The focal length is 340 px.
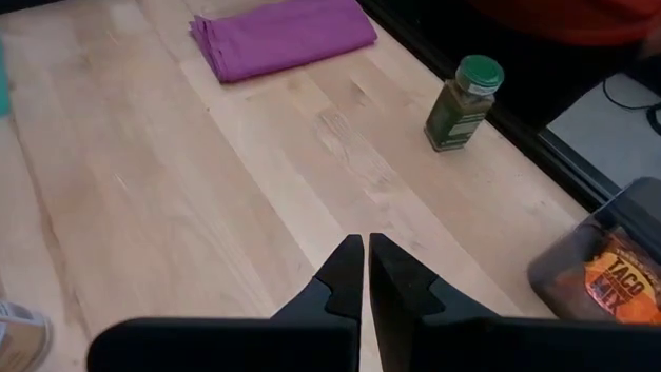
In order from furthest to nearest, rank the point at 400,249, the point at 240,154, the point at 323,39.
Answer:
the point at 323,39 → the point at 240,154 → the point at 400,249

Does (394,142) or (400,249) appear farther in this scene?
(394,142)

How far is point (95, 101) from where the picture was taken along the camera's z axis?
1.342 ft

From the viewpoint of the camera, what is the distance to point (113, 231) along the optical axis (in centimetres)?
32.9

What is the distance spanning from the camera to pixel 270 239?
1.112 feet

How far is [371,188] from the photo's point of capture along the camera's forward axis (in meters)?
0.38

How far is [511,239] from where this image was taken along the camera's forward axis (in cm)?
36.1

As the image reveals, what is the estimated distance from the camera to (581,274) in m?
0.27

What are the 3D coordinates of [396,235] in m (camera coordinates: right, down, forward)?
(0.069, 0.051, 0.353)

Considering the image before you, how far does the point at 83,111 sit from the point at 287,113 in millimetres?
239

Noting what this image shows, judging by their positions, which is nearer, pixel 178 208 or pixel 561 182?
pixel 178 208

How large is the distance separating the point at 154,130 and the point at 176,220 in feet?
0.41

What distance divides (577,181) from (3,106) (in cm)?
65.9

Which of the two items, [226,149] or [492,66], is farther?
[226,149]

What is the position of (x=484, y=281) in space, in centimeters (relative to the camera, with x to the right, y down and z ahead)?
(15.2, 9.5, 33.5)

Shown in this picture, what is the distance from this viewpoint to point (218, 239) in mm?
334

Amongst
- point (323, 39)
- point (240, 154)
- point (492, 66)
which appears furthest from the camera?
point (323, 39)

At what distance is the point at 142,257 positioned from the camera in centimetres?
31.8

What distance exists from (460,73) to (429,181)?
120 millimetres

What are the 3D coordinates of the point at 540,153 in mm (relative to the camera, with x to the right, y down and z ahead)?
(253, -39, 409)

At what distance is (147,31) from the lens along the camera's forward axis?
48.2 centimetres

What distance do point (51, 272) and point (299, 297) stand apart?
34.8cm

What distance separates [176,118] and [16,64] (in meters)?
0.22
